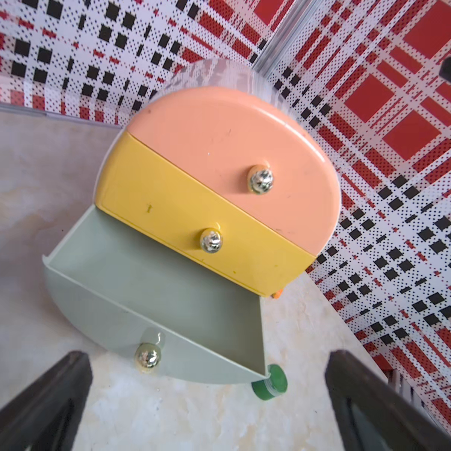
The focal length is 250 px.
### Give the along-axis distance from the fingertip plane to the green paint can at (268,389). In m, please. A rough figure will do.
About 0.14 m, forward only.

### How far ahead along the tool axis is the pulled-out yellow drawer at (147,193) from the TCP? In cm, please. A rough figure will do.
Roughly 15 cm ahead of the tips.

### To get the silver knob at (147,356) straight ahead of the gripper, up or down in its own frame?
In the gripper's frame, the vertical direction toward the silver knob at (147,356) is down.

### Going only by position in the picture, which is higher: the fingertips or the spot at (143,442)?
In the picture, the fingertips appear higher than the spot at (143,442).

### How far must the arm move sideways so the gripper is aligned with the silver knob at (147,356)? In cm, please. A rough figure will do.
I'd say 5 cm to the left.

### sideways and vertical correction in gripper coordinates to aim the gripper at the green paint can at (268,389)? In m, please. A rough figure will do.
You'd move 0.08 m to the right and 0.23 m down.

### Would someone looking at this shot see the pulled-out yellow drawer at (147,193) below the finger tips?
No.

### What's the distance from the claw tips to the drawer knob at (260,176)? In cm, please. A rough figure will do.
Approximately 14 cm.

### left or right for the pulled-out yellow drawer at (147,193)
Left, as far as I can tell.

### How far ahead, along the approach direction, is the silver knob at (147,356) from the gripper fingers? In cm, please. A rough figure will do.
The silver knob at (147,356) is 8 cm ahead.

